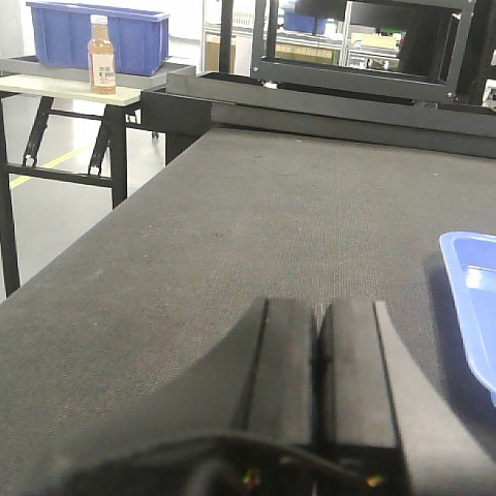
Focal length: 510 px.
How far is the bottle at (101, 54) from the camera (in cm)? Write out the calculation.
True size ~ 5.5 cm
Edge pixels: (89, 56), (113, 54)
Apparent size = sqrt((113 - 89)**2 + (56 - 54)**2) = 24 px
Depth = focal length * true size / apparent size = 510 * 5.5 / 24 = 116.9 cm
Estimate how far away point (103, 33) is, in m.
1.217
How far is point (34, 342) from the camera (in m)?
0.337
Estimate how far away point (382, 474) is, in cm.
7.0
